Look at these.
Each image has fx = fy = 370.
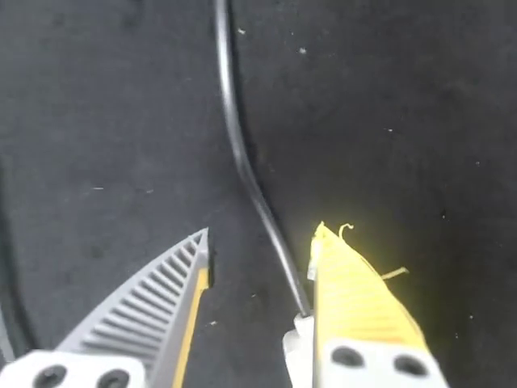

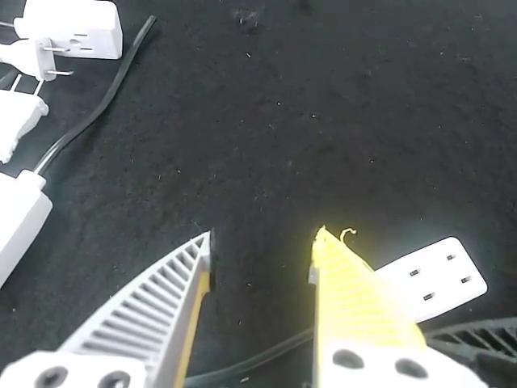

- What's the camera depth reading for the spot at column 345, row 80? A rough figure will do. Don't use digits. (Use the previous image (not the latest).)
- Six inches
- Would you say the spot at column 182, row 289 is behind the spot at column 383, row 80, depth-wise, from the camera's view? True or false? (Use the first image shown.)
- False
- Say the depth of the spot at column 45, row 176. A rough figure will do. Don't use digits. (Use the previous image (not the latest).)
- Six inches
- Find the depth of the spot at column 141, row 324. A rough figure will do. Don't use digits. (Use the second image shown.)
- Three inches
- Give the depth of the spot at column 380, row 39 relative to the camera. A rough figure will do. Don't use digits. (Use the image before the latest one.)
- Five inches
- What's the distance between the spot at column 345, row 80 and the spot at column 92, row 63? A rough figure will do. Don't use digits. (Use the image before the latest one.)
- Four inches
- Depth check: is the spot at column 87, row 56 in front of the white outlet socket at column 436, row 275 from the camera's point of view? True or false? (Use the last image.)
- False
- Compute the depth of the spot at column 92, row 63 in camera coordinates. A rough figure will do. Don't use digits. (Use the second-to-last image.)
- Five inches
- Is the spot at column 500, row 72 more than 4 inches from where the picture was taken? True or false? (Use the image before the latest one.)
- True
